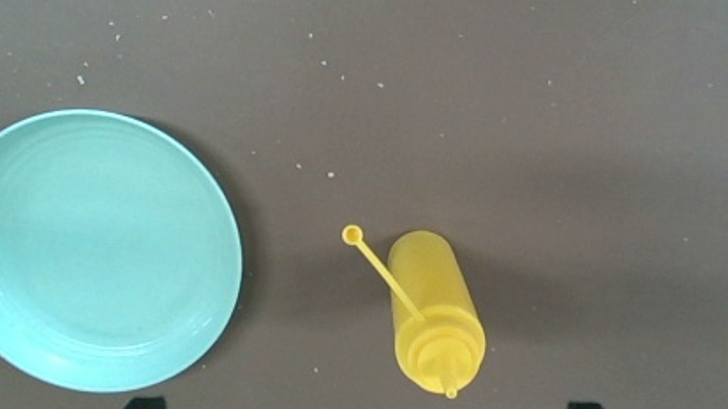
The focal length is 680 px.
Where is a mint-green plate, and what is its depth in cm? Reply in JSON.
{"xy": [90, 245], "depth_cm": 47.3}
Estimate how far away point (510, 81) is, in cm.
46.9
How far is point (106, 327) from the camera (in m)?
0.485
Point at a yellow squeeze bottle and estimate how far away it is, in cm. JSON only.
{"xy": [439, 334], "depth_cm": 34.3}
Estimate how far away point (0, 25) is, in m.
0.447
